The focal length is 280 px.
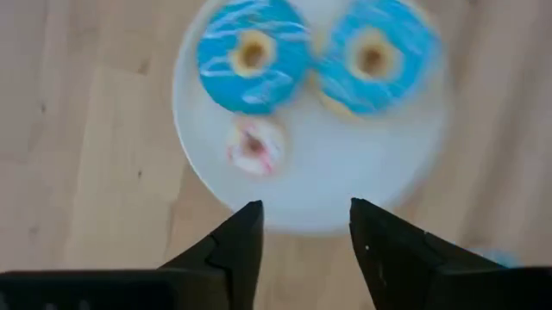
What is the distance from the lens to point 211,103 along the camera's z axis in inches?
8.33

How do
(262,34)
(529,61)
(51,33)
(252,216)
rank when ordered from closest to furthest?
(252,216)
(262,34)
(529,61)
(51,33)

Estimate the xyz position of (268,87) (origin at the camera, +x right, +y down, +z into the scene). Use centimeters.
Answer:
(-0.6, -4.5, 17.7)

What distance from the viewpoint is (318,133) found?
8.54 inches

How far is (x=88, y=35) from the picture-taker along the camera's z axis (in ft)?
0.746

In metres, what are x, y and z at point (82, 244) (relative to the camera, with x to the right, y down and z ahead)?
(-0.182, 0.080, 0.256)

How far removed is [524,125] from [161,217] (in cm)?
30.4

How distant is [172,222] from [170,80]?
122 millimetres

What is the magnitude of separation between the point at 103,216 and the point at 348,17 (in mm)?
258

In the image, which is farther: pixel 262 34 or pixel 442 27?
pixel 442 27

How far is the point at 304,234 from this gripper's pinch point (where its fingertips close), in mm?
135

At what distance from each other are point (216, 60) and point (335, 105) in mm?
84

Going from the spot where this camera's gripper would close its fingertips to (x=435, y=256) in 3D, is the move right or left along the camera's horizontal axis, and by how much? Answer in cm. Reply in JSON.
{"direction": "right", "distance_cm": 2.5}

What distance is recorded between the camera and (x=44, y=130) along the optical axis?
243mm

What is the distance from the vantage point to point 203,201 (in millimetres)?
239

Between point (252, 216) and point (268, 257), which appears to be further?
point (268, 257)

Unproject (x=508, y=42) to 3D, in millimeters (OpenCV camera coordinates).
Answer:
(170, -85, 204)

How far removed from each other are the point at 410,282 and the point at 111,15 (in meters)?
0.270

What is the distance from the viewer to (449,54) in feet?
0.682

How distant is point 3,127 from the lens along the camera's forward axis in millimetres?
245

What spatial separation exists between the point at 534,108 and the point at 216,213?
26.3 centimetres

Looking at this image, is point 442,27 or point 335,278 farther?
point 335,278

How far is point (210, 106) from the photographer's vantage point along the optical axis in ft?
0.695

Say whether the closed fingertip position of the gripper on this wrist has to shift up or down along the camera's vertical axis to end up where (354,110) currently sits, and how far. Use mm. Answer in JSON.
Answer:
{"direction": "up", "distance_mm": 49}

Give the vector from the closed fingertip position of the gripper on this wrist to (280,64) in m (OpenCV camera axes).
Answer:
(-0.008, -0.078, 0.065)

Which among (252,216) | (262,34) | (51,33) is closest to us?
(252,216)

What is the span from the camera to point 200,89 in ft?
0.680
